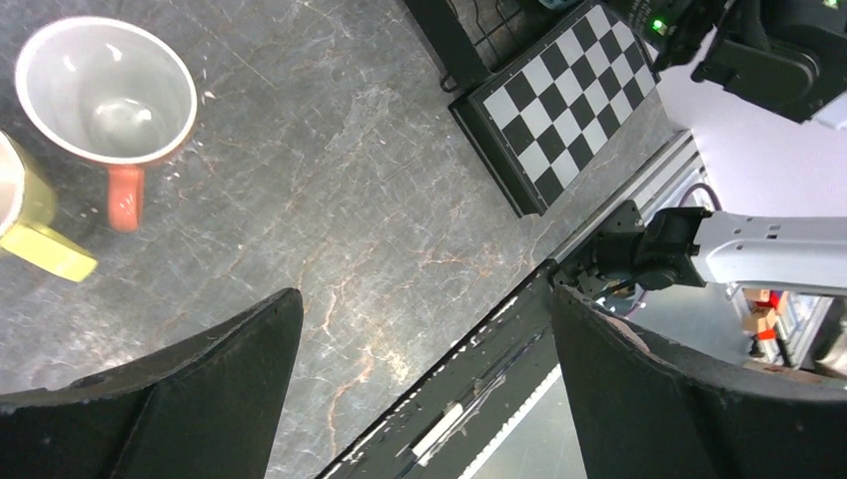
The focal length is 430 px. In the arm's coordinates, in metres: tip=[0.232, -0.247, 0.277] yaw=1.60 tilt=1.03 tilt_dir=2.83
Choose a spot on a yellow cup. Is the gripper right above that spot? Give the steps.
Yellow cup: pixel (30, 239)
Where the gripper would land: (279, 279)
Gap right in the picture ≈ -0.144 m
Gap up in the picture ≈ 0.025 m
Picture right, in the arm's axes = (cos(yaw), sin(yaw)) = (cos(1.60), sin(1.60)) = (-0.029, 1.000)
Picture up, in the arm's axes = (-sin(yaw), cos(yaw)) = (-1.000, -0.029)
Move = gap right × picture right + gap up × picture up = -0.144 × (-0.029, 1.000) + 0.025 × (-1.000, -0.029) = (-0.021, -0.145) m
New position = tip + move = (0.232, -0.247) + (-0.021, -0.145) = (0.211, -0.392) m
Distance to move = √((-0.021)² + (-0.145)²) = 0.147 m
Lined up (within 0.02 m)? 0.147 ≥ 0.02, so no
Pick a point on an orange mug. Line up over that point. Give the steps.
Orange mug: pixel (104, 84)
Where the gripper would land: (279, 279)
Gap right in the picture ≈ -0.125 m
Gap up in the picture ≈ 0.136 m
Picture right, in the arm's axes = (cos(yaw), sin(yaw)) = (cos(1.60), sin(1.60)) = (-0.029, 1.000)
Picture up, in the arm's axes = (-sin(yaw), cos(yaw)) = (-1.000, -0.029)
Move = gap right × picture right + gap up × picture up = -0.125 × (-0.029, 1.000) + 0.136 × (-1.000, -0.029) = (-0.132, -0.129) m
New position = tip + move = (0.232, -0.247) + (-0.132, -0.129) = (0.100, -0.376) m
Distance to move = √((-0.132)² + (-0.129)²) = 0.185 m
Lined up already (within 0.02 m)? 0.185 ≥ 0.02, so no
